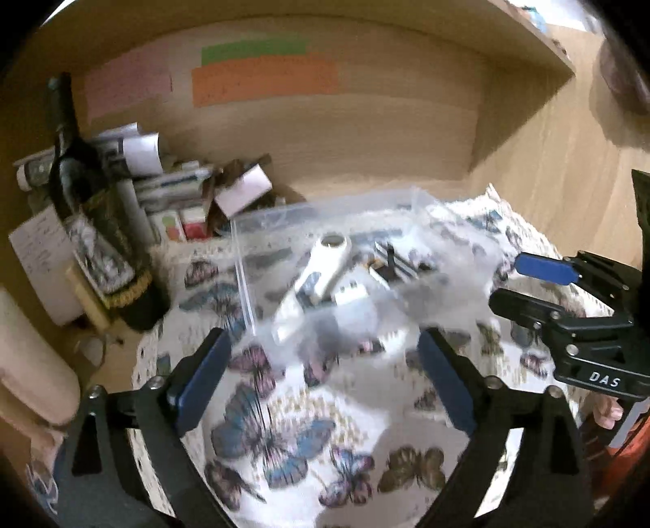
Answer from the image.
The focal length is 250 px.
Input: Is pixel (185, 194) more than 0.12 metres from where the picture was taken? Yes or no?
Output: Yes
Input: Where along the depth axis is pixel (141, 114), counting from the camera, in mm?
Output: ~232 millimetres
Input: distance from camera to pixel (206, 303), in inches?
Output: ~9.9 inches
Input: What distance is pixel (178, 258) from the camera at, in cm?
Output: ~26.8 centimetres
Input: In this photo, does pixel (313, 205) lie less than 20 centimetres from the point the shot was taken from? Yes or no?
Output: No
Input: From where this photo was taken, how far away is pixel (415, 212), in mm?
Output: ~351 millimetres
